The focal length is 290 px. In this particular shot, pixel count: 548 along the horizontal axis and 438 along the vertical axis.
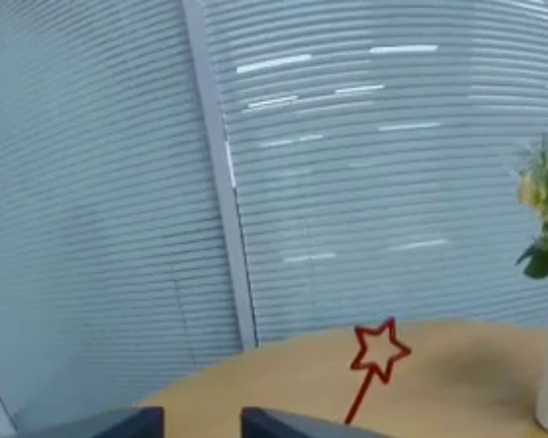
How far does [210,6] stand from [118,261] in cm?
62.9

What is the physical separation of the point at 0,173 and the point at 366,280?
993 millimetres

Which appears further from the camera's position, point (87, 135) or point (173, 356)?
point (173, 356)

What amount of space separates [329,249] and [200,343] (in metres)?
0.39

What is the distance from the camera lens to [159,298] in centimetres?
66.2

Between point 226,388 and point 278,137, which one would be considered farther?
point 278,137

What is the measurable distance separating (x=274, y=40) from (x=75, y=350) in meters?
0.95

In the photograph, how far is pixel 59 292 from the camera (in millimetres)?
640

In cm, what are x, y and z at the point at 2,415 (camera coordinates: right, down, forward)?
(-100.9, 75.2, 66.4)

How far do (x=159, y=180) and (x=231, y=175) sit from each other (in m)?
0.16

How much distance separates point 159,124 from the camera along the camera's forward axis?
2.012ft

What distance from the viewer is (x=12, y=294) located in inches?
24.83

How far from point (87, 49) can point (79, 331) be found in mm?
746

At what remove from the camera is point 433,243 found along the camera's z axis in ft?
2.22

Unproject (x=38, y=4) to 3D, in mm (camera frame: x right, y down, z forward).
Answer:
(-563, -601, 541)

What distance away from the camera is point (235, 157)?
639mm

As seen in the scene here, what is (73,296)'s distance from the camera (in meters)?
0.64

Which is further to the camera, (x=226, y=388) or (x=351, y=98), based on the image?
(x=351, y=98)

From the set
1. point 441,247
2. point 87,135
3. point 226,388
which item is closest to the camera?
point 226,388

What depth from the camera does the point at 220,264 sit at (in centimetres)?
66.6

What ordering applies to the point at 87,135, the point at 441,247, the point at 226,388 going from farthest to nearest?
the point at 441,247, the point at 87,135, the point at 226,388

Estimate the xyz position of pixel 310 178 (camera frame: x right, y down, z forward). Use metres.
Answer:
(0.078, -0.086, 0.652)

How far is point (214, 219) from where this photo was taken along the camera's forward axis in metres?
0.65
